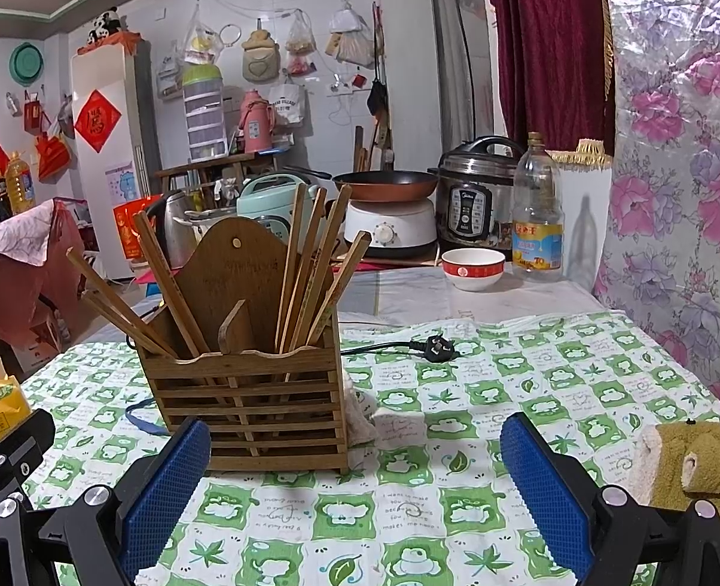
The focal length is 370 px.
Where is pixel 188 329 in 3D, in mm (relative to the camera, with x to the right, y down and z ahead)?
(-138, 28, 273)

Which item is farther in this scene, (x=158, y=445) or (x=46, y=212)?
(x=46, y=212)

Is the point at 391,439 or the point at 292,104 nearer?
the point at 391,439

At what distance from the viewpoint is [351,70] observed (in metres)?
2.04

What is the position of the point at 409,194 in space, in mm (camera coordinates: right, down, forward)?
(108, -217, 784)

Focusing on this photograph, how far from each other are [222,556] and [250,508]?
48 mm

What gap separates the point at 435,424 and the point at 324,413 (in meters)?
0.12

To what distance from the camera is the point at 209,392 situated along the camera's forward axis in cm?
23.9

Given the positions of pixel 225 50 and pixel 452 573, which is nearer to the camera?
pixel 452 573

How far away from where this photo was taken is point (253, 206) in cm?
82.9

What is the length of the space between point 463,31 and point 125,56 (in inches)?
83.72

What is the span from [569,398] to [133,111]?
2623mm

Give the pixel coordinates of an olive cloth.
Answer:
(708, 471)

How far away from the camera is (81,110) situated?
173.7 centimetres

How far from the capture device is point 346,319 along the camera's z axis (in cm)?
58.7

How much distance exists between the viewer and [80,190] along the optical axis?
2.21m

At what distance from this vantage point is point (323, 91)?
2104 millimetres

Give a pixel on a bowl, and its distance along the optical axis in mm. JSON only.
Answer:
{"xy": [472, 269], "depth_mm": 620}

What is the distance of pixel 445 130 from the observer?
6.802 feet
